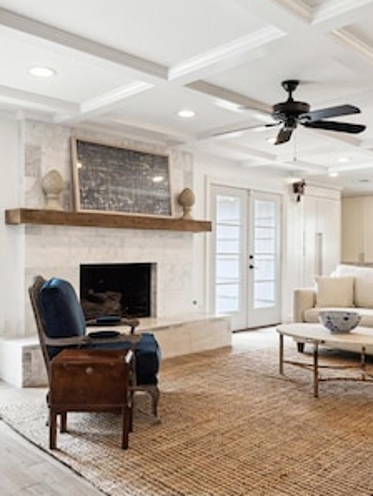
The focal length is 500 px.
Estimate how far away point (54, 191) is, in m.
4.547
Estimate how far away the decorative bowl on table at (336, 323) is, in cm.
392.6
